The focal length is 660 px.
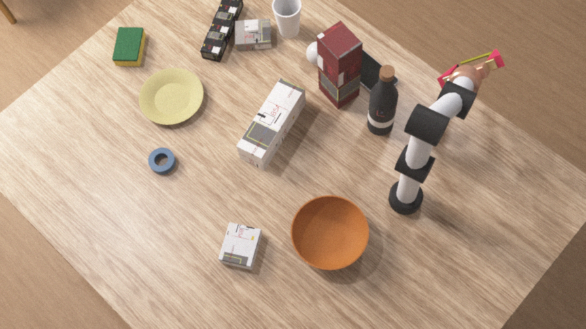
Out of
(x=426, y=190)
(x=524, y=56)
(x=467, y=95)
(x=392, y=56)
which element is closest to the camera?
(x=467, y=95)

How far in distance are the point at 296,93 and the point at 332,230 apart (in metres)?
0.321

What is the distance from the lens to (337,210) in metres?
1.426

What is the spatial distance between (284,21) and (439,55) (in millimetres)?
1046

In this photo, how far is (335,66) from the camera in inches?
54.58

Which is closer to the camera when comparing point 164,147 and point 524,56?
point 164,147

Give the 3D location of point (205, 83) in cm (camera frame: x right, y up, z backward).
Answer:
(-21.1, 19.5, -159.4)

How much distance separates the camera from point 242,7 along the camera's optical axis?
1679 mm

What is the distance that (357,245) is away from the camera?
1.392 m

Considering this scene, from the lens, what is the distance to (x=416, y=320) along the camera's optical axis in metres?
1.337

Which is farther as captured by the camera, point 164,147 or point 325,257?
point 164,147

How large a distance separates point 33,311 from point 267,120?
1.182m

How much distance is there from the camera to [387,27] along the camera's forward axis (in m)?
2.499

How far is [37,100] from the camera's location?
5.258 feet

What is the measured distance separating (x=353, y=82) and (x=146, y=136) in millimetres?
499

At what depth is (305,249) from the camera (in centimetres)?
139.7

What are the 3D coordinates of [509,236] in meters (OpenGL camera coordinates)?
(0.458, -0.153, -1.396)
